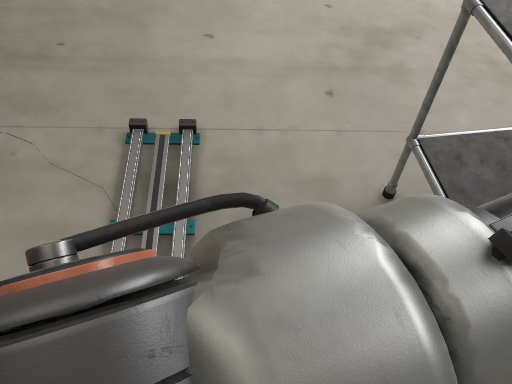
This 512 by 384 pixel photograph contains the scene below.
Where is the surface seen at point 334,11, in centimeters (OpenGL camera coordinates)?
(42.8, 98.4, -263.9)

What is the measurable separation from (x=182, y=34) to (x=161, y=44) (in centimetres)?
13.1

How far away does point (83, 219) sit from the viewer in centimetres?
172.2

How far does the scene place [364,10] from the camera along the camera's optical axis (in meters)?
2.659

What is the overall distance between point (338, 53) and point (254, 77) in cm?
46.8

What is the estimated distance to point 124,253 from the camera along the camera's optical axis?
147 mm

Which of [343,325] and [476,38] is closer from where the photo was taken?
[343,325]

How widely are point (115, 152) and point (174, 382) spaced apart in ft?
6.220

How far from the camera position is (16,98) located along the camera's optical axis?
2.092 meters

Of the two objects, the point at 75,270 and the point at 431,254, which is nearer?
the point at 75,270

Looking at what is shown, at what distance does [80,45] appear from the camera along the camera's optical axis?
234.4 centimetres

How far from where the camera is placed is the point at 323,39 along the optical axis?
2472mm

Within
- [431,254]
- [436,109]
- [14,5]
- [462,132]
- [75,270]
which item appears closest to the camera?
[75,270]

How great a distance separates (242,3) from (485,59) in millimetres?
1297

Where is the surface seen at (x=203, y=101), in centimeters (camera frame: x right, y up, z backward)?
(-23.2, 40.0, -213.8)

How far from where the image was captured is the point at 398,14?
2651 millimetres

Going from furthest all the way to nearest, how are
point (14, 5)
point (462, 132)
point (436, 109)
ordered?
point (14, 5), point (436, 109), point (462, 132)

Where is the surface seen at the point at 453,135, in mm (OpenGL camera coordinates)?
(661, 189, -1621)

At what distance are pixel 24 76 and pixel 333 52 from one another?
4.780ft

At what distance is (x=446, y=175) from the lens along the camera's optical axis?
4.948 feet

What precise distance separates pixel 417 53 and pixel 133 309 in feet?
8.433

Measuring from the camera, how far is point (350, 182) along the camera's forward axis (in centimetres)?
188.9

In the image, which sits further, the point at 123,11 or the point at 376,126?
the point at 123,11
